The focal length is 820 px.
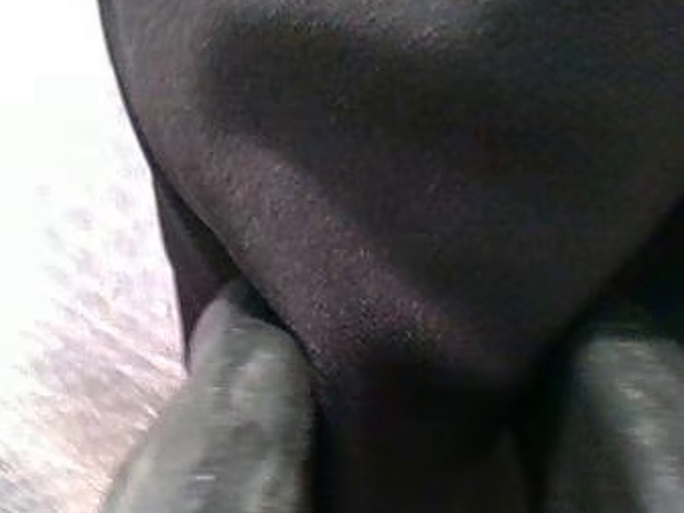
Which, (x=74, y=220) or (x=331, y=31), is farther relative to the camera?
(x=74, y=220)

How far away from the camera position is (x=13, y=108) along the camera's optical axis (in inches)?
6.27

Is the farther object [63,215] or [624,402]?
[63,215]

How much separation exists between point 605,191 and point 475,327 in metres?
0.02

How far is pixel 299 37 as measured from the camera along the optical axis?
7.0 cm

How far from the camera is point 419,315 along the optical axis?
6.9cm

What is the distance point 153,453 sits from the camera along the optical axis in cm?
6.0

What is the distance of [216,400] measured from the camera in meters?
0.06

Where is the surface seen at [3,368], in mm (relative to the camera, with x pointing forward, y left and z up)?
(181, 77, -25)

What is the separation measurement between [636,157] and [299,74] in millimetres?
29

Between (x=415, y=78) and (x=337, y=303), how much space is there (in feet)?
0.06

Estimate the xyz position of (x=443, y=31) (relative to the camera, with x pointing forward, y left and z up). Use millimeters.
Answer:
(66, -8, 17)

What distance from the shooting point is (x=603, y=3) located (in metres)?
0.07

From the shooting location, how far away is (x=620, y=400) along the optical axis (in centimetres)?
6.5

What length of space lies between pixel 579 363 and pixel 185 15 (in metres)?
0.05

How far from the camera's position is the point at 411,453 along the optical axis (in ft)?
0.24

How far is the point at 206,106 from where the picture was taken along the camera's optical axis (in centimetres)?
7.7

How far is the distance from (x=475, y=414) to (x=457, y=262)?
0.048 feet

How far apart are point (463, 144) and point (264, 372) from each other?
0.03 m

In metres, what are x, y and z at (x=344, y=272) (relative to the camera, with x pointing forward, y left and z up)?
(0.070, 0.000, -0.001)
